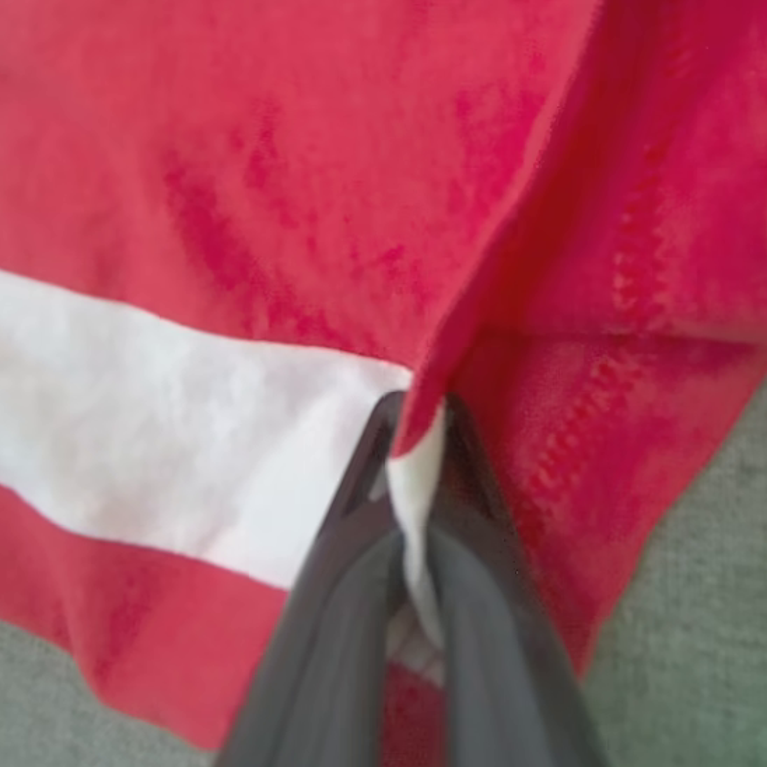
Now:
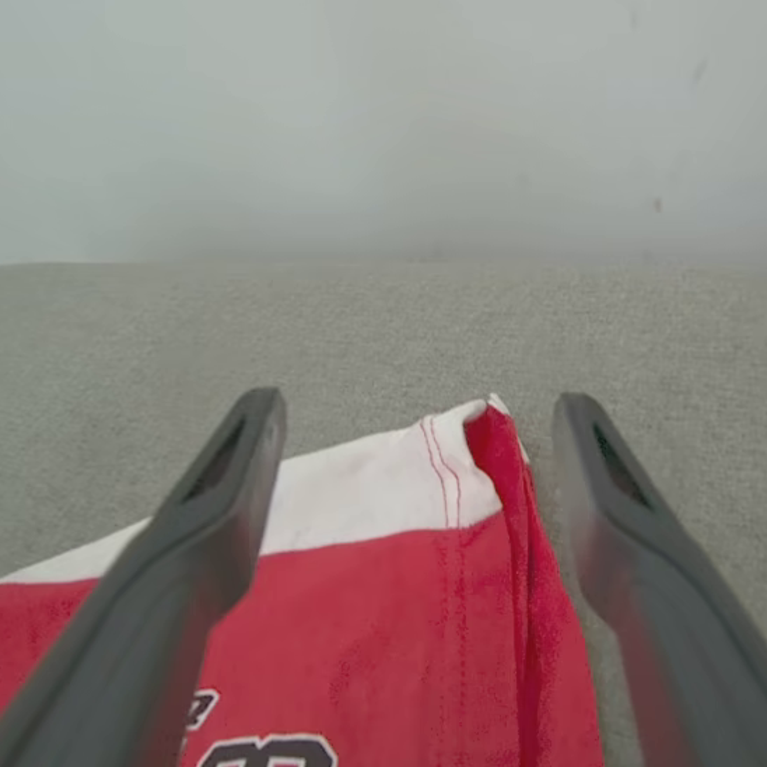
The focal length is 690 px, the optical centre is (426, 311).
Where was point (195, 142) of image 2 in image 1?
out of view
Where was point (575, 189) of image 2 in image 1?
out of view
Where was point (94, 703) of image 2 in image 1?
on the gripper
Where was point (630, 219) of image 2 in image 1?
out of view
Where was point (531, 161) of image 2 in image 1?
out of view
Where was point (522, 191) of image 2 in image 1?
out of view
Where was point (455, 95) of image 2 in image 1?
out of view
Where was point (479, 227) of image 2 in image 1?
out of view
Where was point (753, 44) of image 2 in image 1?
out of view
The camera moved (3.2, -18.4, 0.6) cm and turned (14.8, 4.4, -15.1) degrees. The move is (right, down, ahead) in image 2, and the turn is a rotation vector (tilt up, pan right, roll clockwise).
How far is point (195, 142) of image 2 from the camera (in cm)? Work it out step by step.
Same point in image 1: out of view, so can't triangulate
Depth ≈ 57.4 cm
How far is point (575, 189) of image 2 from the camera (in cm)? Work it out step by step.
Same point in image 1: out of view, so can't triangulate
Depth ≈ 46.7 cm
